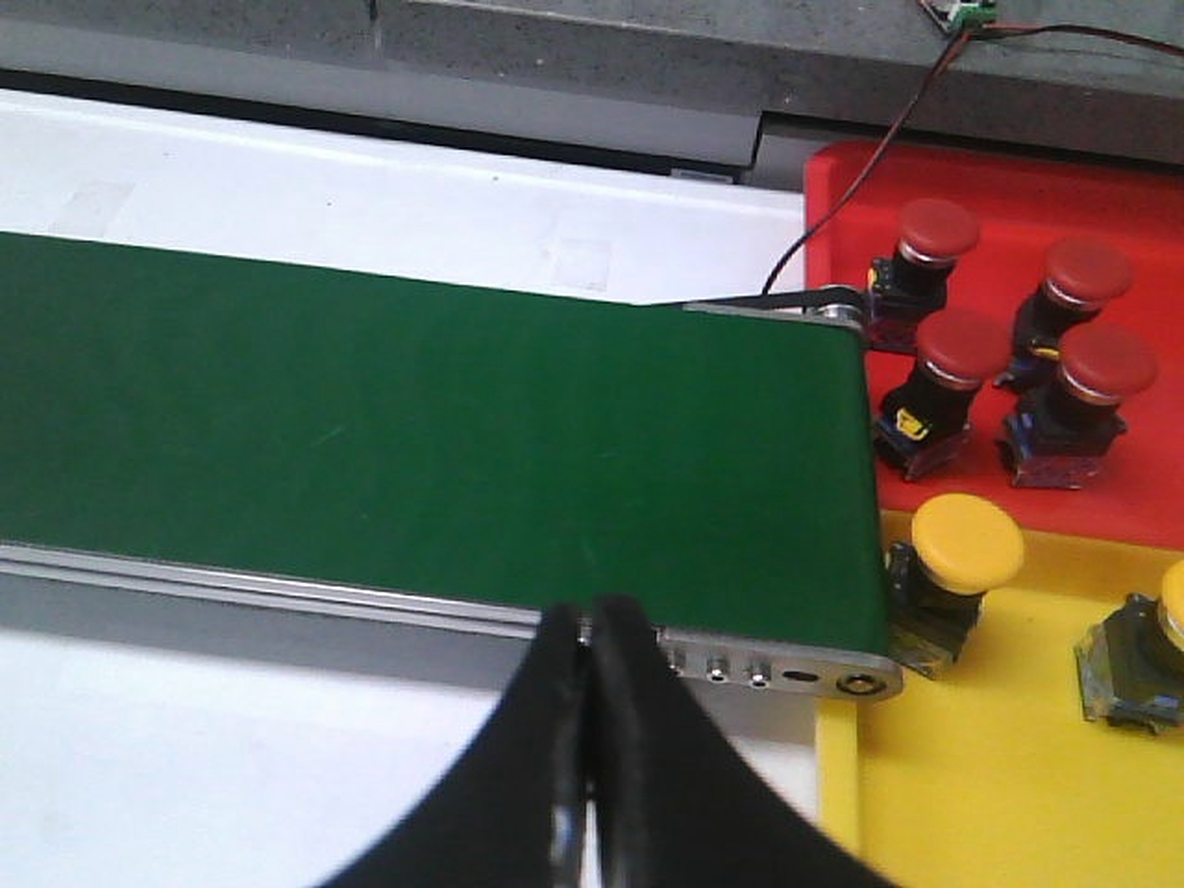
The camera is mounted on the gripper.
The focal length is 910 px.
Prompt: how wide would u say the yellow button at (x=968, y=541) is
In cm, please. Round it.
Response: 4

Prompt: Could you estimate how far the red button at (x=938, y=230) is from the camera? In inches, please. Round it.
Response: 16

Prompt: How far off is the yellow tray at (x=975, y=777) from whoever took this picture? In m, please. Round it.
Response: 0.34

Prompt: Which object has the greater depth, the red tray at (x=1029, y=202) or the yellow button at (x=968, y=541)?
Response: red tray

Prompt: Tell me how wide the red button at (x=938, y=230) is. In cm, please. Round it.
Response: 3

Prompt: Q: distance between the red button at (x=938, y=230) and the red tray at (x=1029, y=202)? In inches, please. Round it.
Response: 6

